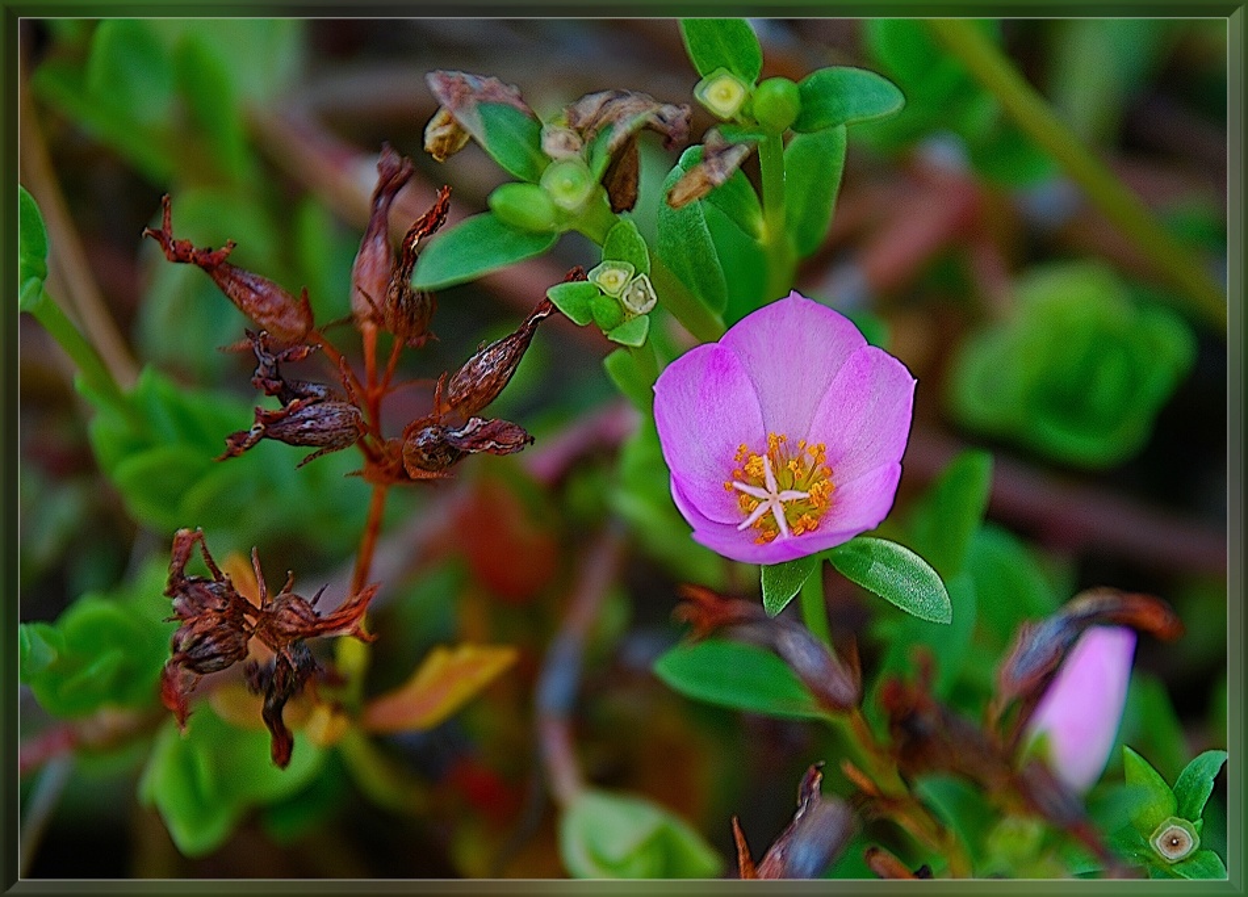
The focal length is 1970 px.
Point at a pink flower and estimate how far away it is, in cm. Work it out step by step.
Location: (783, 432)
Opposite edges: (694, 537), (862, 335)
Size in the image = sqrt((862 - 694)^2 + (537 - 335)^2) = 263 px
Actual size ≈ 1.4 cm
Depth = focal length * actual size / size in the image = 1970 * 1.4 / 263 = 10.5 cm
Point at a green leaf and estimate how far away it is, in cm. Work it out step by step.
Location: (218, 778)
Opposite edges: (141, 799), (322, 750)
Size in the image = sqrt((322 - 141)^2 + (799 - 750)^2) = 188 px
Actual size ≈ 1.2 cm
Depth = focal length * actual size / size in the image = 1970 * 1.2 / 188 = 12.6 cm
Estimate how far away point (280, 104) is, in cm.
16.7
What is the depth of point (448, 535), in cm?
14.7
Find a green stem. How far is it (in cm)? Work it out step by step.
Location: (1083, 167)
Opposite edges: (943, 20), (1225, 332)
Size in the image = sqrt((1225 - 943)^2 + (332 - 20)^2) = 421 px
Actual size ≈ 3.0 cm
Depth = focal length * actual size / size in the image = 1970 * 3.0 / 421 = 14.0 cm
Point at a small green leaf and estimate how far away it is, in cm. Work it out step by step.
Location: (737, 679)
Opposite edges: (660, 657), (825, 712)
Size in the image = sqrt((825 - 660)^2 + (712 - 657)^2) = 174 px
Actual size ≈ 1.0 cm
Depth = focal length * actual size / size in the image = 1970 * 1.0 / 174 = 11.3 cm
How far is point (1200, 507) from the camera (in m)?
0.17
